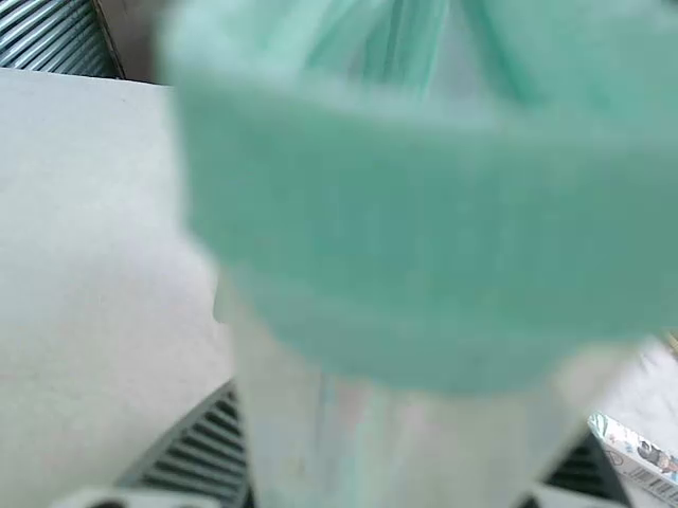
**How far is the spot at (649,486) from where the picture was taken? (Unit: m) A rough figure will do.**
0.22

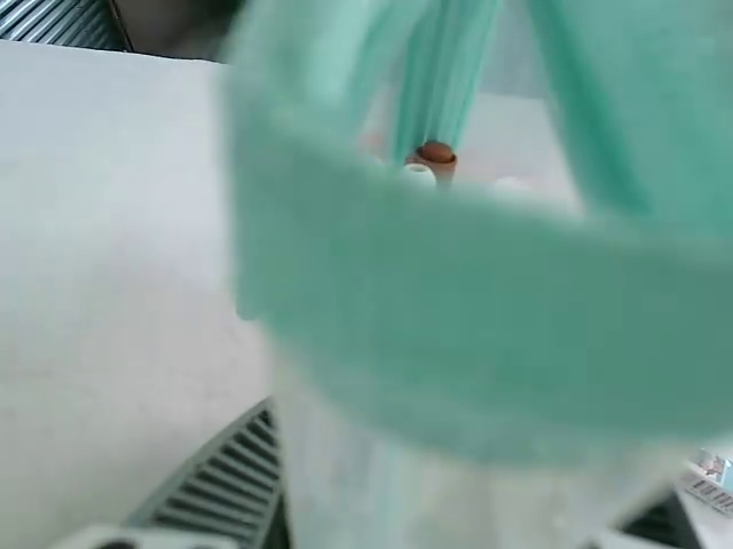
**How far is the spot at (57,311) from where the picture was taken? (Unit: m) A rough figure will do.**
0.24

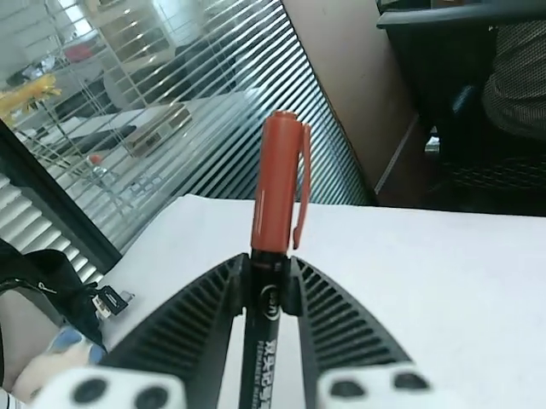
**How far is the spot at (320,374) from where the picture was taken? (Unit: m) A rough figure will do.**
0.08

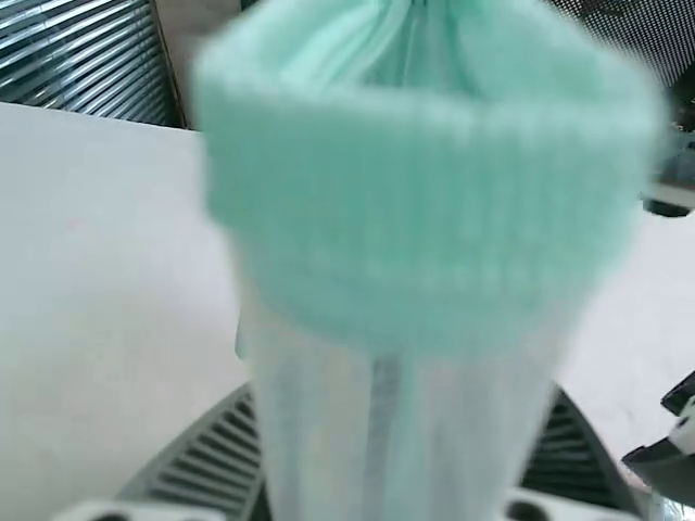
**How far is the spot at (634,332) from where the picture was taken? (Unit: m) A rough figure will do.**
0.30

